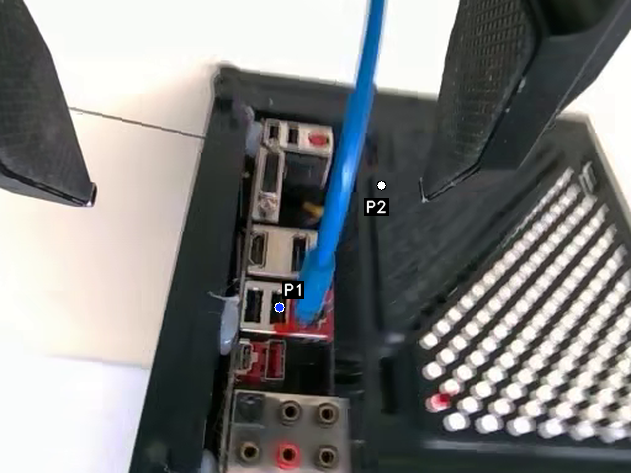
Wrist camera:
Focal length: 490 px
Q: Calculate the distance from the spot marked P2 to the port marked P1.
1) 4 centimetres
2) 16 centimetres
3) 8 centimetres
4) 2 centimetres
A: 3)
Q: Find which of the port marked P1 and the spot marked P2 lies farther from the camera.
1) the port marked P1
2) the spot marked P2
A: 2)
